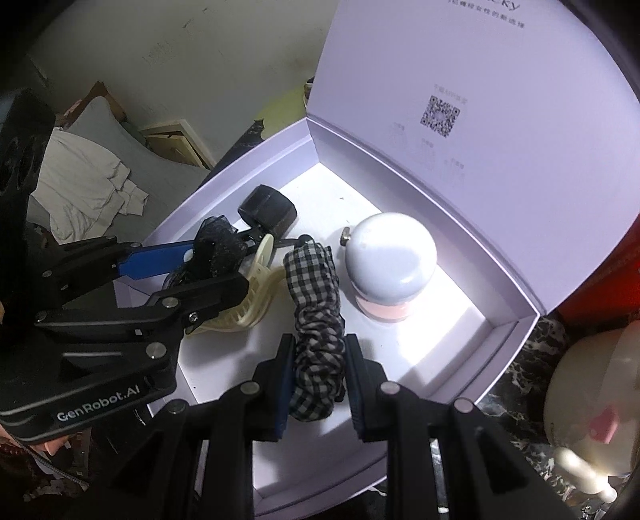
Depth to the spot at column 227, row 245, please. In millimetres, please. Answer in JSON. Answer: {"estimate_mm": 128}
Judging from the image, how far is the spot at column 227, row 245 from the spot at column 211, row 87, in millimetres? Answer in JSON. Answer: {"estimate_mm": 519}
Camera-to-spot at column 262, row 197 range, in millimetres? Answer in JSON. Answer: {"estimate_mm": 171}
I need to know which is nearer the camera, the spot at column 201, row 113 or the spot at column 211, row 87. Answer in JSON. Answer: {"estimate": "spot at column 211, row 87"}
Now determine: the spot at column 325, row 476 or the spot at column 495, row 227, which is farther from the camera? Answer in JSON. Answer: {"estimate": "spot at column 325, row 476"}
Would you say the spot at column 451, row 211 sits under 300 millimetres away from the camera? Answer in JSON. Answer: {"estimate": true}
